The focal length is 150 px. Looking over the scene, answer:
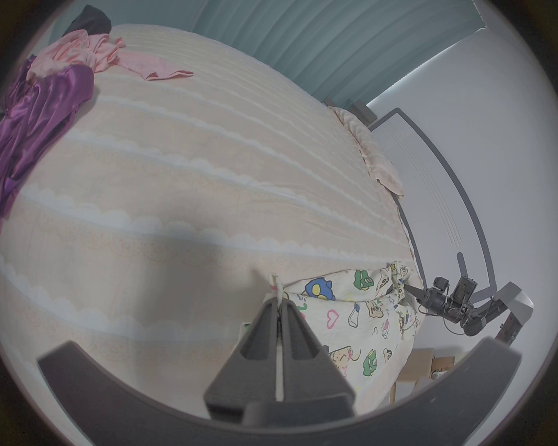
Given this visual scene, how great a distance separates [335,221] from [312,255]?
0.101 meters

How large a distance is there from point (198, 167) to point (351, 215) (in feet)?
1.001

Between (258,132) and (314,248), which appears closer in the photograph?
(314,248)

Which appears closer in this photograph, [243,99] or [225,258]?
[225,258]

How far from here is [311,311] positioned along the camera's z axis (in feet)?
0.394

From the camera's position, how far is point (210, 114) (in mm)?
185

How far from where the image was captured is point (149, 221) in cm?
9.9

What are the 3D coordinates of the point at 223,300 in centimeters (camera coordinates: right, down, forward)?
(-4.4, 6.2, 10.8)

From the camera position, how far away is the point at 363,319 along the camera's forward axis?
0.170 m

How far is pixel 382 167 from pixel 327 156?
1.667 feet

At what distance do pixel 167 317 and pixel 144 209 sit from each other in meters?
0.086

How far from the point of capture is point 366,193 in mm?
466

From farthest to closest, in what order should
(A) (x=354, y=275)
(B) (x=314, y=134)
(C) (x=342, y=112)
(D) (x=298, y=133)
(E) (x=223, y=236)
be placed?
(C) (x=342, y=112), (B) (x=314, y=134), (D) (x=298, y=133), (A) (x=354, y=275), (E) (x=223, y=236)

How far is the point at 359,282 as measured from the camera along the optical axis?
22.3 centimetres

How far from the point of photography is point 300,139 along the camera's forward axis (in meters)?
0.319

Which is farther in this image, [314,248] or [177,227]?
[314,248]

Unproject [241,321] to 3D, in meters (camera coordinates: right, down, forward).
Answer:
(-0.030, 0.081, 0.109)

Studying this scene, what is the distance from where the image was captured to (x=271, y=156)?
224 millimetres

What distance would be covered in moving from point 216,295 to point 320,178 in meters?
0.272

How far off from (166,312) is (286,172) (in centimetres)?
22.5

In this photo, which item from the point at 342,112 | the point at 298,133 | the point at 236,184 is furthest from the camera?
the point at 342,112

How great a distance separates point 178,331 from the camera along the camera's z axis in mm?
81

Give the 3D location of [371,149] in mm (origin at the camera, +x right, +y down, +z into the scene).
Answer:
(507, -401, 690)
